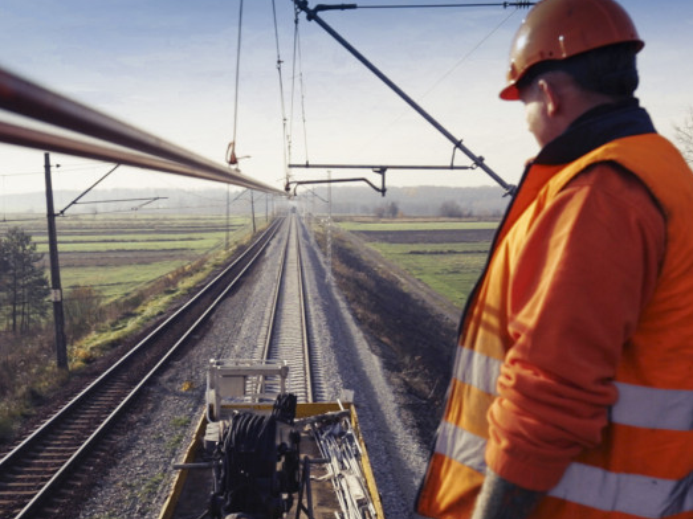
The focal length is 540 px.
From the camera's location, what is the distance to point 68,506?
23.8ft

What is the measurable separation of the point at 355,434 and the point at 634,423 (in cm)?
614

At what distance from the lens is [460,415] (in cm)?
161

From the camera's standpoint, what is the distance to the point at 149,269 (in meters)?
52.9

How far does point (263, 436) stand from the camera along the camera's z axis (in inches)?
163

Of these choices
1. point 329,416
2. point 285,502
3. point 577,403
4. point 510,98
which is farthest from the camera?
point 329,416

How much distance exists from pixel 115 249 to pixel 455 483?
74.9 m

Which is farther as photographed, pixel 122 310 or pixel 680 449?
pixel 122 310

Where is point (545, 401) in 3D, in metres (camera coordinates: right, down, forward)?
(0.44, 0.32, 1.26)

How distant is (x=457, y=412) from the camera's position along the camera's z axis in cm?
162

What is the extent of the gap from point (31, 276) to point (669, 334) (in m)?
46.1

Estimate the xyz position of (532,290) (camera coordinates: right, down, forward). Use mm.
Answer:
(437, 74, 1341)

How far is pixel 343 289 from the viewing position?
27.0m

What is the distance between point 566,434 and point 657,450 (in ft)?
0.90

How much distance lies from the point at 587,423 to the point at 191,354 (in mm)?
14456

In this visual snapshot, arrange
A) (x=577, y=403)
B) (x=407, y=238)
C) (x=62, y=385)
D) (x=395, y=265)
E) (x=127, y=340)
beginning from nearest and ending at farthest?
(x=577, y=403) → (x=62, y=385) → (x=127, y=340) → (x=395, y=265) → (x=407, y=238)

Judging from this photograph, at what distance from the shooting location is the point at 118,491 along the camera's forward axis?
25.4 feet

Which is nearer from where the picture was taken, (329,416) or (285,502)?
(285,502)

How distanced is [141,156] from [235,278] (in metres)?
26.7

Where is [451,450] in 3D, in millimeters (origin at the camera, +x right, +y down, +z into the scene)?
(300, 556, 1615)

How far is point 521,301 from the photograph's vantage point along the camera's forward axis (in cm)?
137

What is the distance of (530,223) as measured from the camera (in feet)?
4.70

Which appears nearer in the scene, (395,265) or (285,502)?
(285,502)
